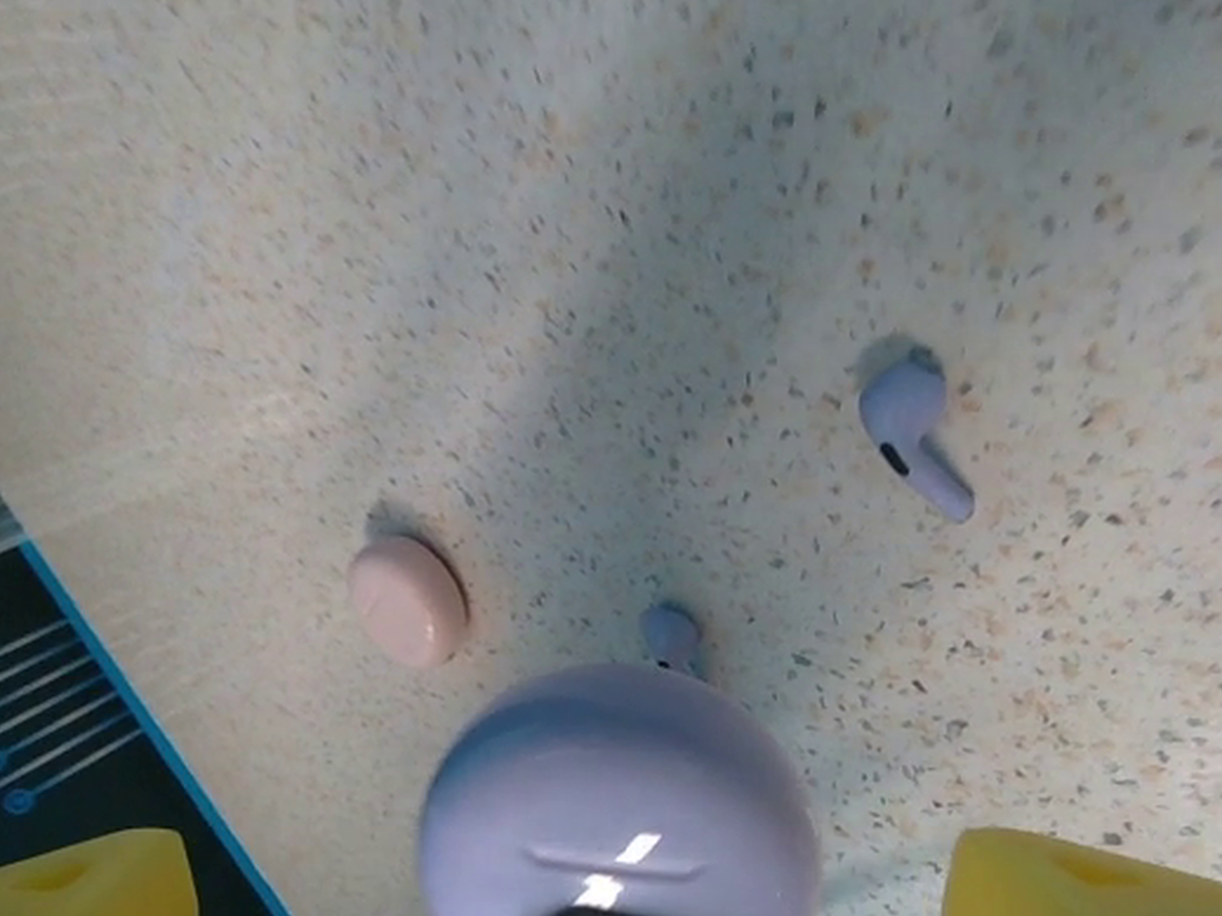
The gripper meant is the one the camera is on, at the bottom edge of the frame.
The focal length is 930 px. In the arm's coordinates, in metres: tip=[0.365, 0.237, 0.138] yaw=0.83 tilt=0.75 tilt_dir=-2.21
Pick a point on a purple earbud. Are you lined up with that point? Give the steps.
Purple earbud: pixel (910, 432)
Where the gripper would land, going straight down: (635, 816)
Offset right in the picture ≈ -0.017 m (measured in the arm's xy plane; from this camera angle, the point appears right of the landing spot)
Offset up in the picture ≈ 0.006 m
Picture right, in the arm's axes = (cos(yaw), sin(yaw)) = (cos(0.83), sin(0.83)) = (0.675, 0.738)
Picture up, in the arm's axes = (-sin(yaw), cos(yaw)) = (-0.738, 0.675)
Move = offset right · picture right + offset up · picture up = -0.017 · (0.675, 0.738) + 0.006 · (-0.738, 0.675) = (-0.016, -0.008) m
Target = tip + move = (0.365, 0.237) + (-0.016, -0.008) = (0.349, 0.229) m
Distance to move = √((-0.016)² + (-0.008)²) = 0.018 m
Lined up (within 0.02 m)? 0.018 < 0.02, so yes
